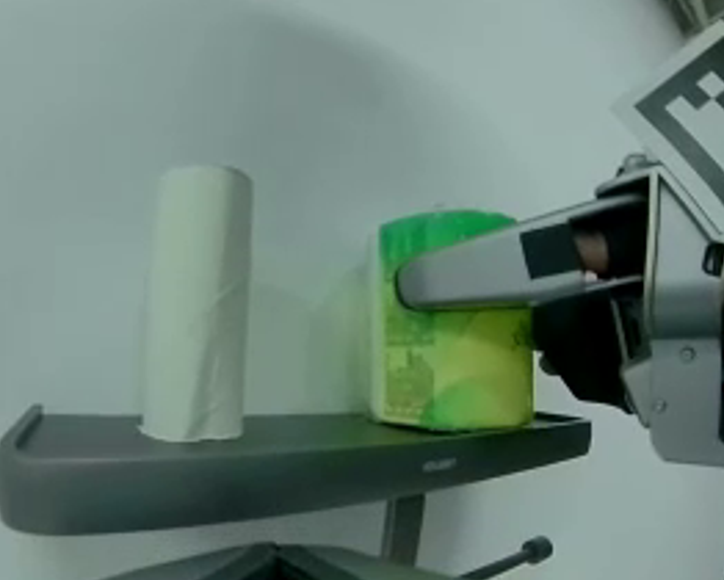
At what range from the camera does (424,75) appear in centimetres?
31.8

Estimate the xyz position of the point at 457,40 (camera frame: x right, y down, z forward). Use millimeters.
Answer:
(90, -222, 357)

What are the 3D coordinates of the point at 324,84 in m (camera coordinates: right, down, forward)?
(-0.020, -0.132, 0.259)

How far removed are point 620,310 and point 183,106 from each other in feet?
0.81

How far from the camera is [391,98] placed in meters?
0.29

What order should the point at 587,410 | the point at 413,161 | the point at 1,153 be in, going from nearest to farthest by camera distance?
the point at 1,153 < the point at 413,161 < the point at 587,410

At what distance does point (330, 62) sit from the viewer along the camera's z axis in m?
0.27

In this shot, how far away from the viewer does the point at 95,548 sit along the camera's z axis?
0.14 meters

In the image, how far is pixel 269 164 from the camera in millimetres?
227

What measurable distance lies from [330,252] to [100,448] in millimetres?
172

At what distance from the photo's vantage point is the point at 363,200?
0.860ft

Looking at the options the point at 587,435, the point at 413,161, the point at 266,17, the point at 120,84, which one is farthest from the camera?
the point at 413,161

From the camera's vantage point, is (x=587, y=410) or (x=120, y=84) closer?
(x=120, y=84)

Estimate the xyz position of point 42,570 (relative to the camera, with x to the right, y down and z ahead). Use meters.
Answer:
(-0.138, 0.123, 0.124)

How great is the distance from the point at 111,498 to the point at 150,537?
0.11m

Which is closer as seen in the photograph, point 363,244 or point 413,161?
point 363,244

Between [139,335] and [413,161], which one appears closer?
[139,335]

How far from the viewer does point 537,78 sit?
0.43m

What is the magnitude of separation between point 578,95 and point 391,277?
45.1 centimetres

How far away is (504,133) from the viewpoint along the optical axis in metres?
0.37

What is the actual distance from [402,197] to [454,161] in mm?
69

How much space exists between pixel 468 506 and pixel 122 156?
31.9 centimetres

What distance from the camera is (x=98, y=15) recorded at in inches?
7.07
